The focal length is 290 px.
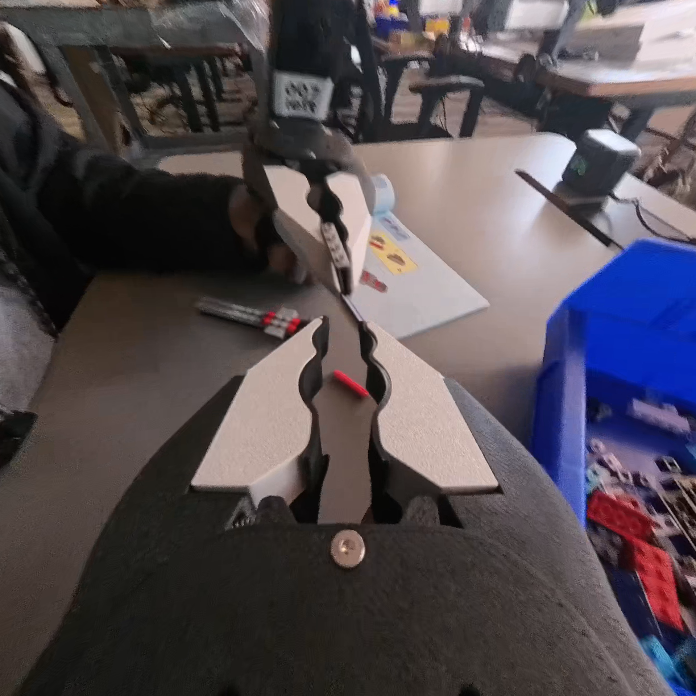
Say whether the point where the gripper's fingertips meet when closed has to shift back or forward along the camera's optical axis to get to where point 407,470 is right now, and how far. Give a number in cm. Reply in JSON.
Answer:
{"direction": "back", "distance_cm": 8.5}

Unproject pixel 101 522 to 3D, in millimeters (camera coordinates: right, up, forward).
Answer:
(-146, -103, 172)

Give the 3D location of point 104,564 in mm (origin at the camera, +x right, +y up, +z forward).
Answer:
(-43, -38, 51)

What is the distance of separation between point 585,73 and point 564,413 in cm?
128.5

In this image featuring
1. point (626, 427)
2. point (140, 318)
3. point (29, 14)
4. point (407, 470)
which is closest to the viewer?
point (407, 470)

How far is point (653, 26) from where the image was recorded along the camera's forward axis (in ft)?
3.172

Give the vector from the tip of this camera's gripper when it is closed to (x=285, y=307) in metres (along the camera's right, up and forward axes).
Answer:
(-0.059, 0.025, 0.131)

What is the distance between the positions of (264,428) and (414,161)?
0.560 metres

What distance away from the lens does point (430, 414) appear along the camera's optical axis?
0.271 feet

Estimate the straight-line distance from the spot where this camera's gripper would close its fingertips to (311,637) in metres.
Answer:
0.125

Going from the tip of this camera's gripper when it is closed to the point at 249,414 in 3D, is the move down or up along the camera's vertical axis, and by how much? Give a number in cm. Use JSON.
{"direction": "down", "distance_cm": 3.3}

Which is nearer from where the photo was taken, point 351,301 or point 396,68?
point 351,301

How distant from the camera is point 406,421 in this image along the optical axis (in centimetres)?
8.0

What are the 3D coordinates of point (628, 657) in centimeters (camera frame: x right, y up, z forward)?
(4.1, -4.6, 4.3)

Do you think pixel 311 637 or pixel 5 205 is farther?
pixel 5 205

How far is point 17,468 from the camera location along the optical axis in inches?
7.52

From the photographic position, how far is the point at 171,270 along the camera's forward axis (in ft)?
1.044

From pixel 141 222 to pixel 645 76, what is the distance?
1.405m

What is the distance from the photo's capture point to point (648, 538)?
0.531 feet

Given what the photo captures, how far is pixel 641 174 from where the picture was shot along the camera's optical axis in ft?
4.158

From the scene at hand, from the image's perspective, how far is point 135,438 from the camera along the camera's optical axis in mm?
204

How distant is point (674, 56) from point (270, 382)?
1.845 metres

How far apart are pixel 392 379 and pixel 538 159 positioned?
62.3 centimetres

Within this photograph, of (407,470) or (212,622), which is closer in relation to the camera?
(212,622)

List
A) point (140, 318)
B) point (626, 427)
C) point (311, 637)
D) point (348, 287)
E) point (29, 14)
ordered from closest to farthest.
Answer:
point (311, 637) → point (348, 287) → point (626, 427) → point (140, 318) → point (29, 14)

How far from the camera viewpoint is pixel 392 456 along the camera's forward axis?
0.071 meters
